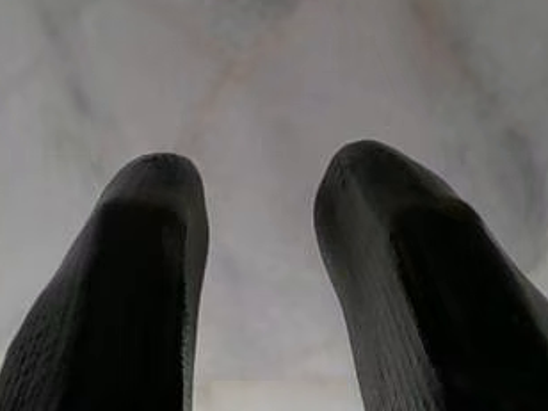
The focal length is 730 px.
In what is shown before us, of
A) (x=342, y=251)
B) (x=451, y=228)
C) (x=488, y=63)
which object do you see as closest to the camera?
(x=451, y=228)

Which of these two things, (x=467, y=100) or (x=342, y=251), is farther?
(x=467, y=100)

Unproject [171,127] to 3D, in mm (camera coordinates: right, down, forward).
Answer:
(-96, -73, 669)

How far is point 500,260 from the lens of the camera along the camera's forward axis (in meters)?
0.071

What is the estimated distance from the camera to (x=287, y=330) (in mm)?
670

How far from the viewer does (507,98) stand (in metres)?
0.641

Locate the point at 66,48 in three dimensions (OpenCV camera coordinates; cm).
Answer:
(-20.2, -15.2, 68.0)

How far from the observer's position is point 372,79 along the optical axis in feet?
2.131

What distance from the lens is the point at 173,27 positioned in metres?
0.665

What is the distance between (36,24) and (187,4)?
0.513ft

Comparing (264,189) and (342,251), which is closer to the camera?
(342,251)

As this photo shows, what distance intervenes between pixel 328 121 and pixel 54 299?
0.598 metres

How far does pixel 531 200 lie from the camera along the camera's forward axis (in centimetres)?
64.5

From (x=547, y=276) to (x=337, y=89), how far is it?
23.9 cm

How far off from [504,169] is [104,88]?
0.371 meters

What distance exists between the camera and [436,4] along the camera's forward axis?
2.104ft

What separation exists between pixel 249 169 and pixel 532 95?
0.255m

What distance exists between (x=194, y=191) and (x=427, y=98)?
58.0cm

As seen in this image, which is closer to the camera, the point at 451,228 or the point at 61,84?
the point at 451,228

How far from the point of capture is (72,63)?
680 mm

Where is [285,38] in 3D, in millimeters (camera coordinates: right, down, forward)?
(11, -153, 654)

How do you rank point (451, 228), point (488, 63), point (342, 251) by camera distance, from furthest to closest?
point (488, 63), point (342, 251), point (451, 228)

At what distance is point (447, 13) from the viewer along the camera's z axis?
0.641 m
